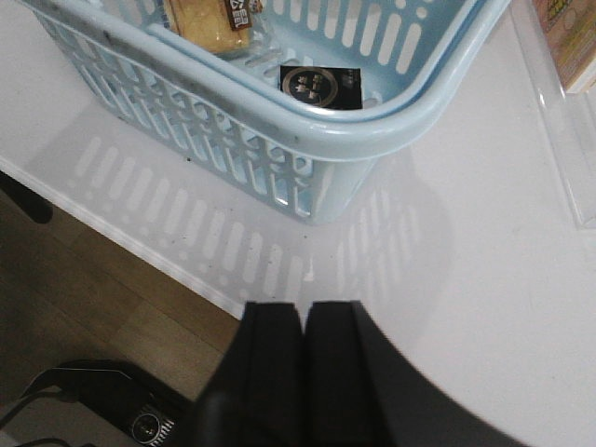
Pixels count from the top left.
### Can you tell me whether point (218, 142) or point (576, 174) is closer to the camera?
point (218, 142)

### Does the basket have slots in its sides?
Yes, it does.

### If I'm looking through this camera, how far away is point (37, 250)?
approx. 1176 mm

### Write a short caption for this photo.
A light blue plastic basket holding a few small packages sits on a white tabletop above a wooden floor.

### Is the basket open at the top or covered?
The basket is open at the top.

